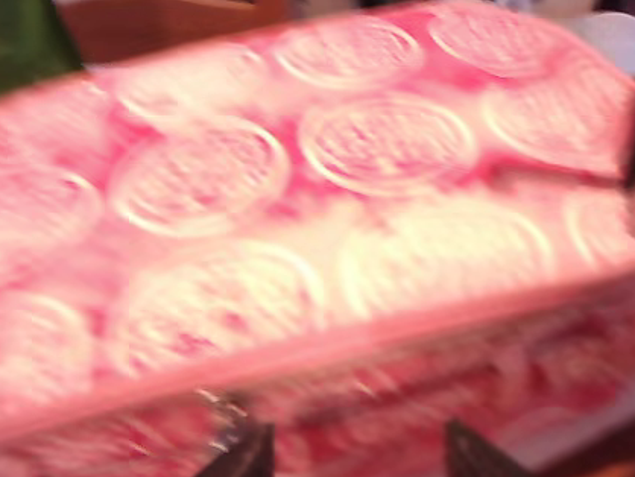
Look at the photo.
Operator: what is distance of pixel x=310, y=362 to the camera
Use centimeters.
Robot: About 16.2 centimeters.
Operator: how far away is pixel x=102, y=75 from the camera in this shot
Use centimeters.
Robot: About 27.2 centimeters.
Operator: Given pixel x=56, y=189 and pixel x=356, y=249, return the one closer to the camera.
Robot: Pixel x=356, y=249.
Operator: What depth would a depth sensor at the camera report for pixel x=192, y=312, in centimeters?
Robot: About 17.2 centimeters.
Operator: How much distance separates the camera from pixel x=602, y=169, in centimeters?
Robot: About 20.0 centimeters.
Operator: Camera-to-pixel x=541, y=152 range, in centimeters?
Robot: About 20.7 centimeters.
